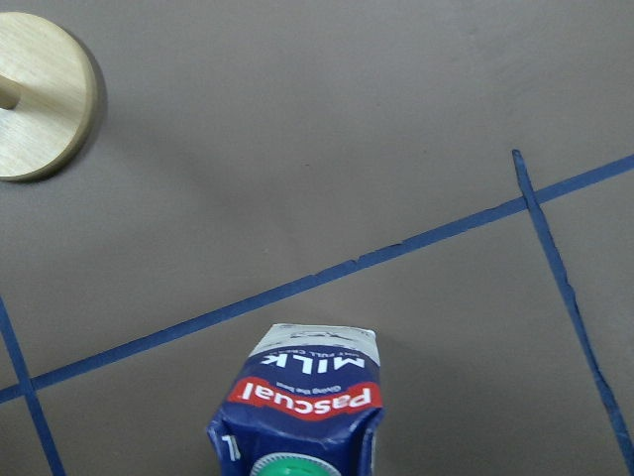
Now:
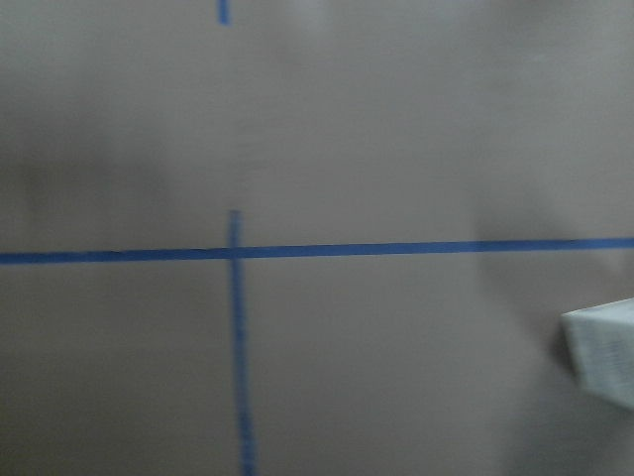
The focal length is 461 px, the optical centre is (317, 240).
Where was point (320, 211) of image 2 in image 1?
out of view
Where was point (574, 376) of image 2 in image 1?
out of view
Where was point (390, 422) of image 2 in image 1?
out of view
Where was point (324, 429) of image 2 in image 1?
out of view
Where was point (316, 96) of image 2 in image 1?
out of view
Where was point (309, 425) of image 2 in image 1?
out of view
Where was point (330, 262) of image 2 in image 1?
out of view
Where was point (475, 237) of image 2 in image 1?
out of view
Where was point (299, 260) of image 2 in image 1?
out of view
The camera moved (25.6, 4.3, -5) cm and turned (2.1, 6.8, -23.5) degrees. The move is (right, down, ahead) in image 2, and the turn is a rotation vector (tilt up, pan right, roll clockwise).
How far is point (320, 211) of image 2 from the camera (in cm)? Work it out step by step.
Same point in image 1: out of view, so can't triangulate
Estimated depth: about 41.2 cm
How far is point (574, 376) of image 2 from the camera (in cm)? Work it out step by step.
Same point in image 1: out of view, so can't triangulate
Estimated depth: about 42.5 cm
